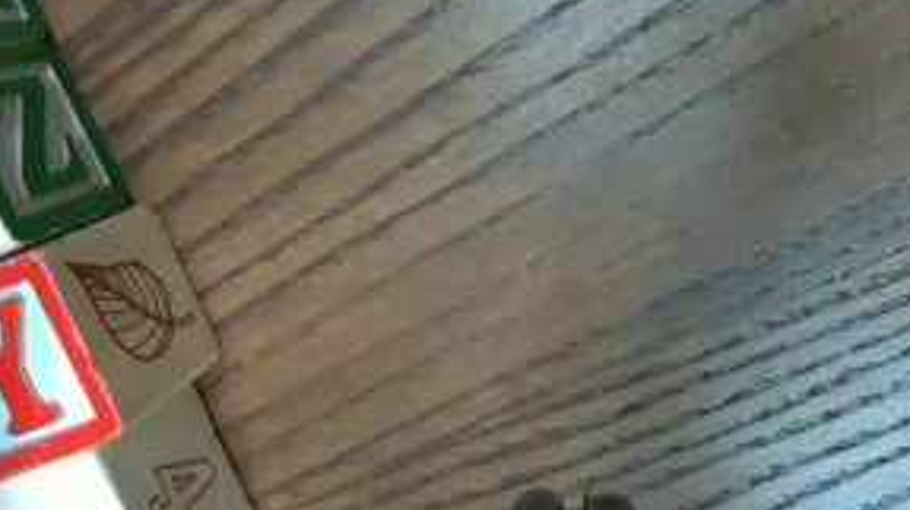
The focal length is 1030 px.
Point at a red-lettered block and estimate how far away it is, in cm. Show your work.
Position in the image: (52, 346)
Opposite edges: (18, 258), (98, 444)
Size in the image = √((98 − 18)² + (444 − 258)²) = 202 px
True size ≈ 3.0 cm
Distance = focal length × true size ÷ size in the image = 1030 × 3.0 ÷ 202 = 15.3 cm
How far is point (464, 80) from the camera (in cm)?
16.2
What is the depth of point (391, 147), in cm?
16.6
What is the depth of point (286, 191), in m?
0.17
